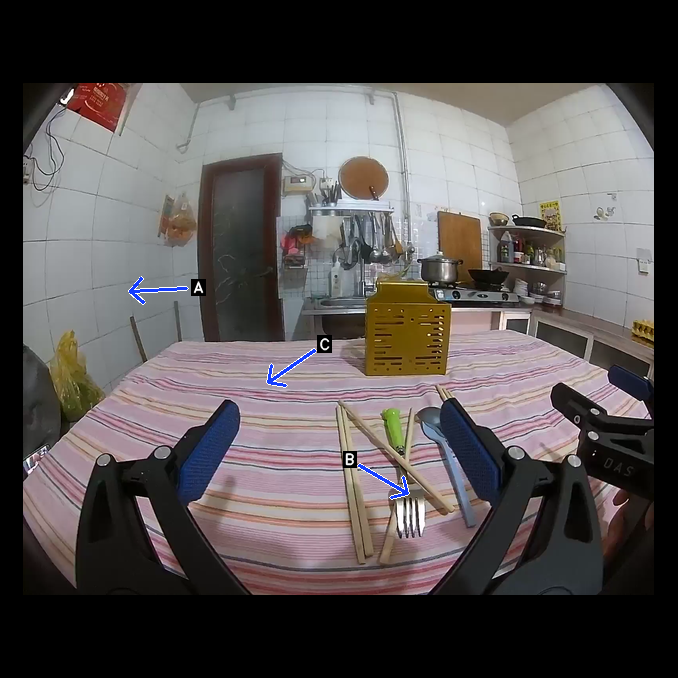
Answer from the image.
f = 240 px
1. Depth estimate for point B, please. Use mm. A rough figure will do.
169
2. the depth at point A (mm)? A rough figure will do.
1048
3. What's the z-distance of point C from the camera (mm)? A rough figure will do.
390
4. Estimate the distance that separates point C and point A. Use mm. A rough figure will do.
1347
